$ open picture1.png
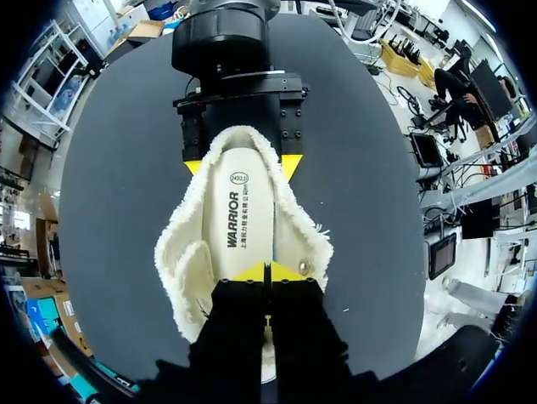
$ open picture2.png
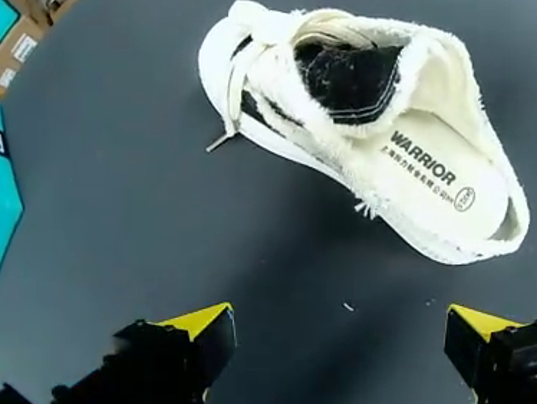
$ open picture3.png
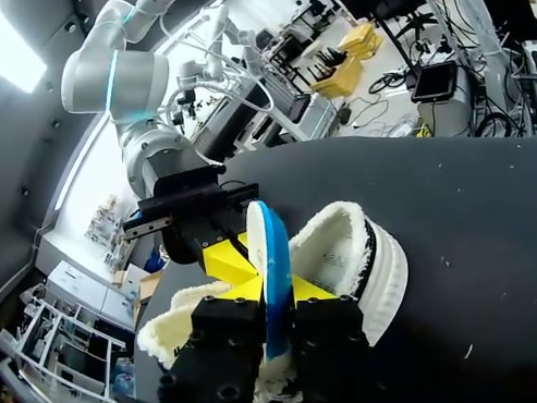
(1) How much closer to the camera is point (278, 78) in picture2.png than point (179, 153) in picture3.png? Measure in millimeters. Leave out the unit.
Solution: 94
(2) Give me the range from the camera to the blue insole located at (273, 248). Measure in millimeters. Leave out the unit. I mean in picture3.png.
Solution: 99
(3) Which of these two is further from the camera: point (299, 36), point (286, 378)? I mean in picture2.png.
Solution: point (286, 378)
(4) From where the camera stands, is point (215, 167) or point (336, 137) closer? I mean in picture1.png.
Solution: point (215, 167)
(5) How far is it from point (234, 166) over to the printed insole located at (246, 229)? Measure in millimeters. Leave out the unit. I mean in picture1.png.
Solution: 58
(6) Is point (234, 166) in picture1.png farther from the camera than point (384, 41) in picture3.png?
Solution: No
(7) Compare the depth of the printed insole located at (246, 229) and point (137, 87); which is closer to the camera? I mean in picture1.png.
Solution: printed insole located at (246, 229)
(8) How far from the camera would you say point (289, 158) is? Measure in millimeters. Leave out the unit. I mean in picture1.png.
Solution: 160
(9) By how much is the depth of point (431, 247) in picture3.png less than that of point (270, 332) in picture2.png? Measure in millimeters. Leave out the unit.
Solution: 89
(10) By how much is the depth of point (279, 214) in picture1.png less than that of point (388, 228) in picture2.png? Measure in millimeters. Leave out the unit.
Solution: 46
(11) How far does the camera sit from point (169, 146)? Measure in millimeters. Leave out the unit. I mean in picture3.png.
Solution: 247
